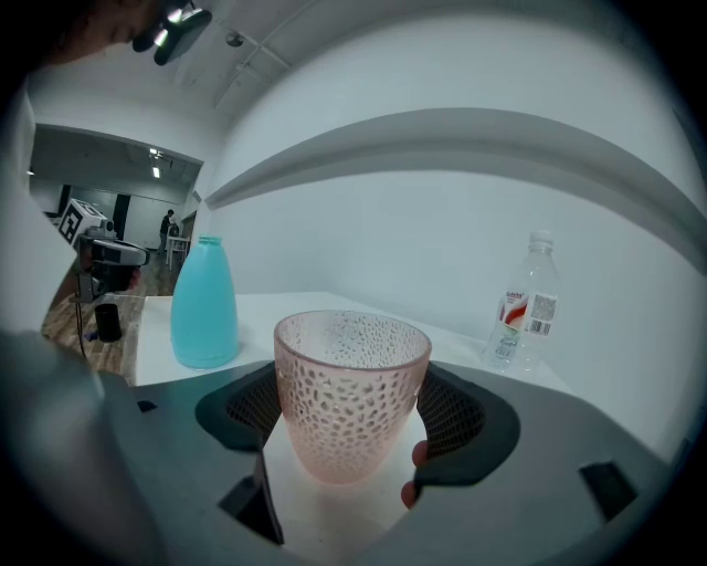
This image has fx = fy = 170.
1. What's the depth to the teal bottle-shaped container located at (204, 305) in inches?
5.4
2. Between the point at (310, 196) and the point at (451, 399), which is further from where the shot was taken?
point at (310, 196)
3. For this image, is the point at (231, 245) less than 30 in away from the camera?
no
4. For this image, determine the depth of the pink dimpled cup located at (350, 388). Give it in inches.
2.1
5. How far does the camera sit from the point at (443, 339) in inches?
14.9
